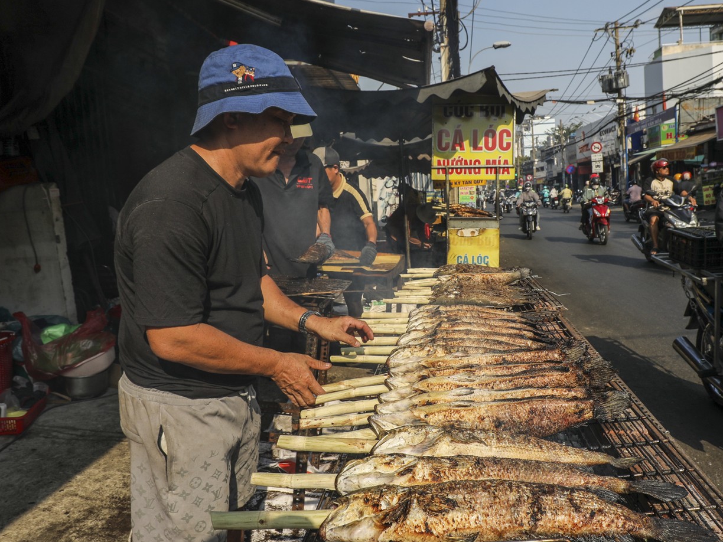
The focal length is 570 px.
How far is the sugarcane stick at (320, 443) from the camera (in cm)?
221.9
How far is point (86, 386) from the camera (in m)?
4.76
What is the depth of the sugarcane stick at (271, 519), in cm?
181.9
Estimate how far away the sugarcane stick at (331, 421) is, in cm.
246.3
